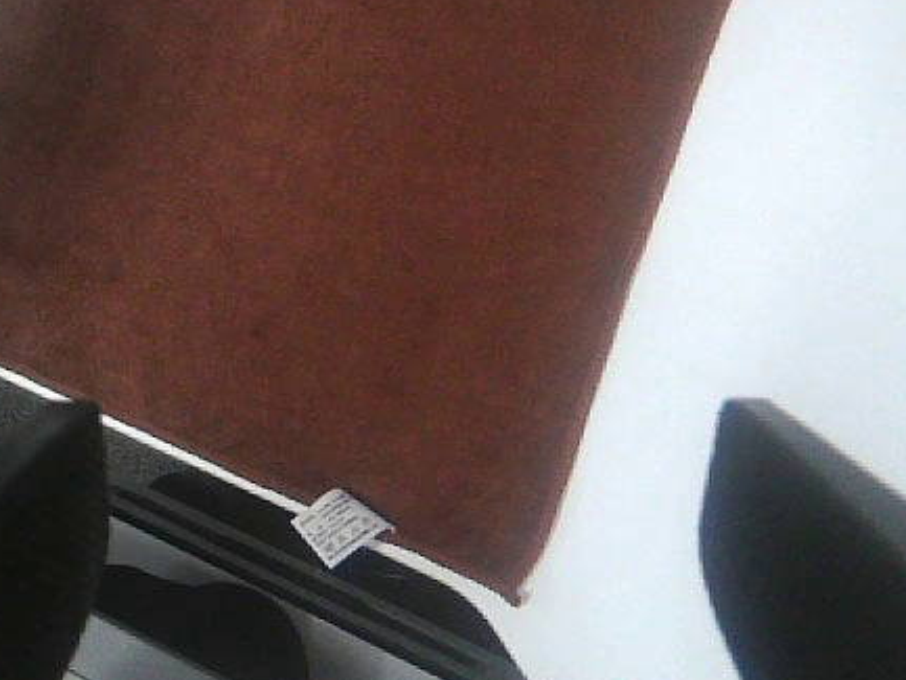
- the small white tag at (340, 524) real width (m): 0.027
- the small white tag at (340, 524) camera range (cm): 42.1
